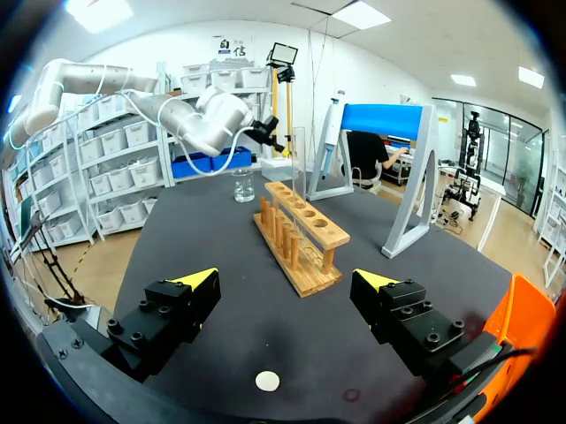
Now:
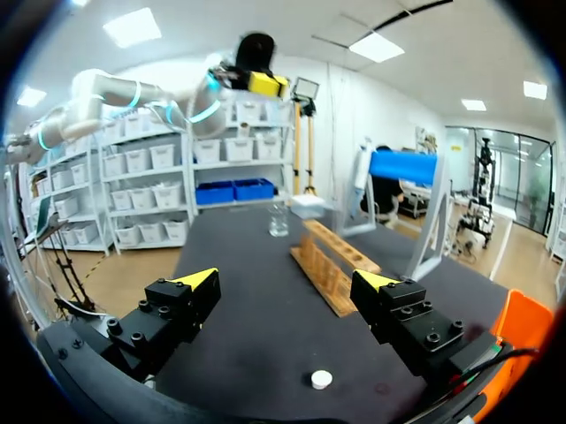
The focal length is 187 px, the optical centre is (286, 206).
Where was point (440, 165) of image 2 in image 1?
[426, 118]
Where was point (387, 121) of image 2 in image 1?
[371, 88]
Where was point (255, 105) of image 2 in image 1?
[230, 73]
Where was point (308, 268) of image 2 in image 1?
[268, 237]
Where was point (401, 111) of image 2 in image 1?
[385, 79]
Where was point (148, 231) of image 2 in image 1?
[128, 212]
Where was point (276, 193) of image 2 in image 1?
[254, 161]
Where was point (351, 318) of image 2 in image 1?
[316, 300]
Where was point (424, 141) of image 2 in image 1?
hidden
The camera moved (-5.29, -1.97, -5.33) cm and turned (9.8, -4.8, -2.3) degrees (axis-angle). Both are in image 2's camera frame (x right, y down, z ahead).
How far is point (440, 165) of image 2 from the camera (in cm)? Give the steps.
Same point in image 1: (426, 118)
Lens distortion: too large to triangulate
Estimated depth ≈ 26.9 cm
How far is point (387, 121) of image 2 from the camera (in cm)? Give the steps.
Same point in image 1: (371, 88)
Lens distortion: too large to triangulate
Estimated depth ≈ 299.9 cm
